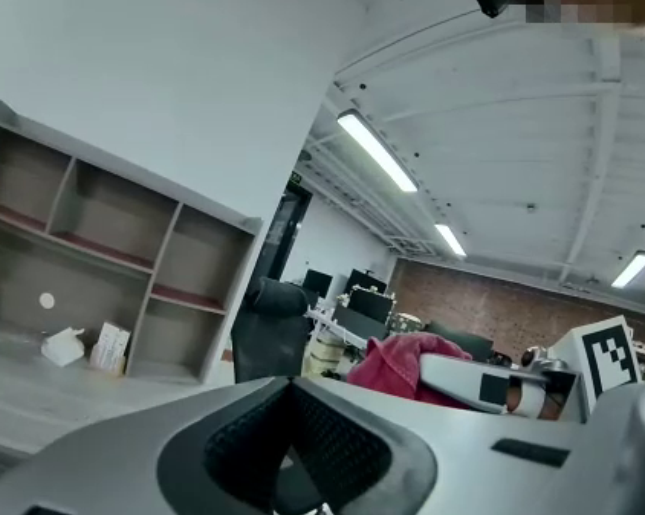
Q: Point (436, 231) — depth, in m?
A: 4.460 m, roughly.
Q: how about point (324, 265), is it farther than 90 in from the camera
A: yes
